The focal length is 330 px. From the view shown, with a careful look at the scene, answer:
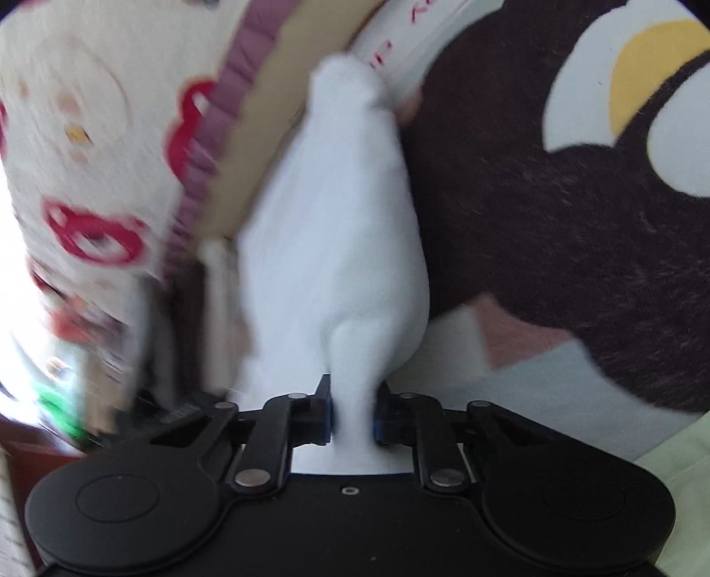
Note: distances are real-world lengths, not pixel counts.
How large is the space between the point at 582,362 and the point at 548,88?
13.4cm

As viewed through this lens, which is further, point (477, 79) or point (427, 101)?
point (427, 101)

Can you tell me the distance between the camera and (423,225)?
0.644 feet

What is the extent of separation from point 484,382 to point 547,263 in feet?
0.207

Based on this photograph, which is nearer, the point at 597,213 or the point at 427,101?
the point at 597,213

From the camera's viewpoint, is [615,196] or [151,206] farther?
[151,206]

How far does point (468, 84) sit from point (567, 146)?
0.289 feet

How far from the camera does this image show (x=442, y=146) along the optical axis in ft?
0.606

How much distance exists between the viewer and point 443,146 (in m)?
0.184

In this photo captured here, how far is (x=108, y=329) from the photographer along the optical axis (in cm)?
71.7

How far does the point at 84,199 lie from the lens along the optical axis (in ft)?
1.355

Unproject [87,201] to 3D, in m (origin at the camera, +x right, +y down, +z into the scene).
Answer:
(-0.452, -0.188, 0.421)

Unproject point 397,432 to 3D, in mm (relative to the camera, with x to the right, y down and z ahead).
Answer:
(14, 37, 96)

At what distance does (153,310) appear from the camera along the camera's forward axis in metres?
0.485

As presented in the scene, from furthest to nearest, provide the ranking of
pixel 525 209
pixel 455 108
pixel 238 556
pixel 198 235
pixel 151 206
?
pixel 198 235, pixel 151 206, pixel 455 108, pixel 525 209, pixel 238 556

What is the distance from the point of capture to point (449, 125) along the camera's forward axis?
0.180 m

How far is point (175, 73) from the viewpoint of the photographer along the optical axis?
28.2 cm

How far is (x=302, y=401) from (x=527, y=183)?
13.7 cm

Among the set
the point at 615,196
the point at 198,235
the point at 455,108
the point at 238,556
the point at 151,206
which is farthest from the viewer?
the point at 198,235

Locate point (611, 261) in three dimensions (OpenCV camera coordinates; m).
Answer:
(0.102, -0.019, 0.100)

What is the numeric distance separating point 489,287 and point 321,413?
0.338 ft

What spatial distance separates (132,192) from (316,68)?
0.347 m

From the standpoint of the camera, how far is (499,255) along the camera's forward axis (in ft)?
0.487
